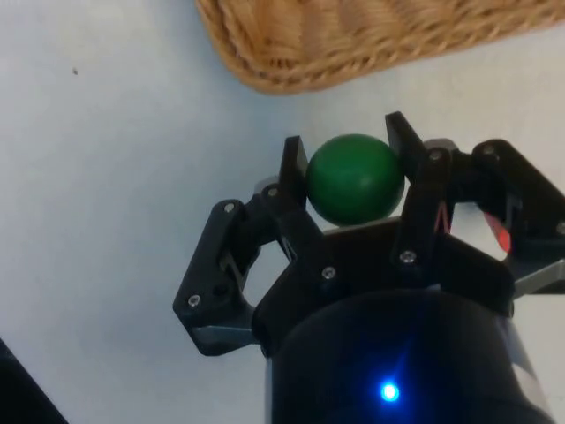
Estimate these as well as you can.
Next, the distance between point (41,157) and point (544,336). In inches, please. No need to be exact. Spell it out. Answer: Sixteen inches
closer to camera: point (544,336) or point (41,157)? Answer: Point (41,157)
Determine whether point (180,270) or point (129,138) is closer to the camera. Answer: Point (129,138)
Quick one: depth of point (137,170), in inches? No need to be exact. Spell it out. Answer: Fifteen inches
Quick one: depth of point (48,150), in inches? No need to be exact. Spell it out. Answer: Fourteen inches
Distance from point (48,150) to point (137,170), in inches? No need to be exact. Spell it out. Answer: Two inches
